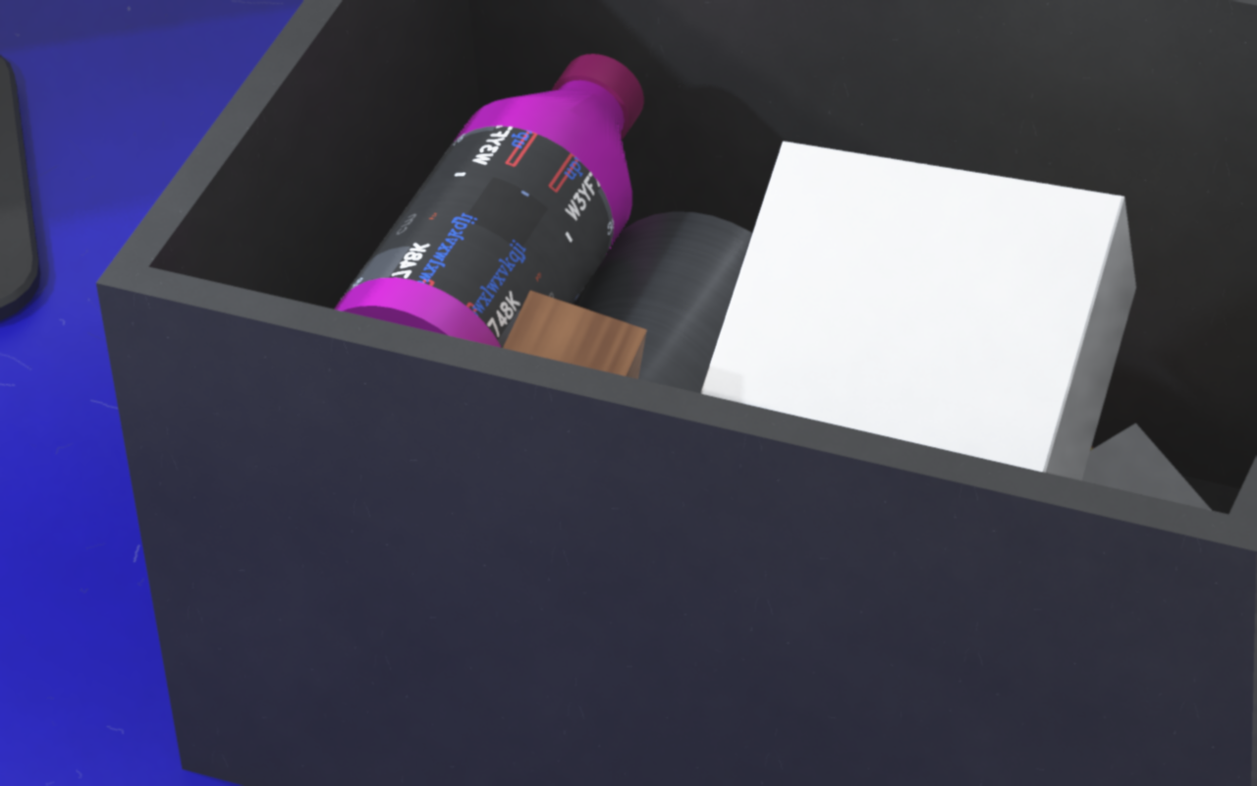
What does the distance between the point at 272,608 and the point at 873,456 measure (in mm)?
250

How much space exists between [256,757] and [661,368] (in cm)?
20.0

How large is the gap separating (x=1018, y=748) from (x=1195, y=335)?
25.2cm

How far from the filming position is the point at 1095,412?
1.648m

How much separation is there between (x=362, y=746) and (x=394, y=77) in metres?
0.235

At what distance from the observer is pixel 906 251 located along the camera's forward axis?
5.359 ft

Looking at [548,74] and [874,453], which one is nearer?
[874,453]

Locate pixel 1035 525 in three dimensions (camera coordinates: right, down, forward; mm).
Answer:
(120, 39, 1495)

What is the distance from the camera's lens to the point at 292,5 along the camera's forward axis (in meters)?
2.057

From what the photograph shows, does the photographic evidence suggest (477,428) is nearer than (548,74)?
Yes

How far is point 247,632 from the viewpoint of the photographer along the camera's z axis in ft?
5.490

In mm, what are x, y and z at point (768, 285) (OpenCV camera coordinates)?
(45, -35, 1635)

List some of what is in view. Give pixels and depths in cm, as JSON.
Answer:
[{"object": "bottle", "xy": [510, 210], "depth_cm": 166.1}]

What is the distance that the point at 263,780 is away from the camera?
5.650 feet

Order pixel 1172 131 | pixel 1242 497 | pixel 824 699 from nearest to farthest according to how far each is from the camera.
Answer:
pixel 1242 497
pixel 824 699
pixel 1172 131

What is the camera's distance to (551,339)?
160.1cm

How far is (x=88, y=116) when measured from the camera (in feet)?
6.596

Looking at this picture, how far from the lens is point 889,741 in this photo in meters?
1.583
